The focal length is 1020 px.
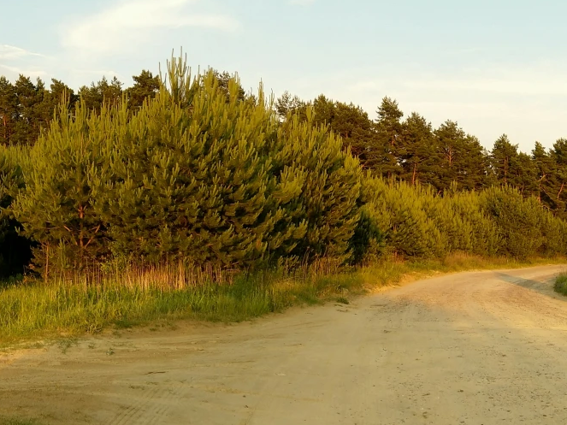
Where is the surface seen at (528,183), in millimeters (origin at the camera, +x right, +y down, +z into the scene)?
(18410, -2161, 77784)

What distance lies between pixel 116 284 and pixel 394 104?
1978 inches

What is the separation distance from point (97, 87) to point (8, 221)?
2969 centimetres

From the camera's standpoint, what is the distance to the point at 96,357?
1157cm

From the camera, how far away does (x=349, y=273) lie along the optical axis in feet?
103

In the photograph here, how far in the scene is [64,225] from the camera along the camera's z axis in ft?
69.1

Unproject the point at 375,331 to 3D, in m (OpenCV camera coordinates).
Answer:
(1.35, 1.80, 15.37)

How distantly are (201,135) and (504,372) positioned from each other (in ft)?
35.3

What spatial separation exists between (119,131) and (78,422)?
13396mm

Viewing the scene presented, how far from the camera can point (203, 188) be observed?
2008 cm

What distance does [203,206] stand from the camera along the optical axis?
2013cm

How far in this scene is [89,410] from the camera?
8161 mm

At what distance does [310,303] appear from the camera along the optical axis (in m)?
21.0

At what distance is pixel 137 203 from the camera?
1993cm

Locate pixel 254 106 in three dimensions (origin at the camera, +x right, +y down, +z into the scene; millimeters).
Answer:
(-691, -2372, 22903)

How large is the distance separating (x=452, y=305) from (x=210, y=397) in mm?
12011

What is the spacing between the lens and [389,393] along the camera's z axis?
386 inches
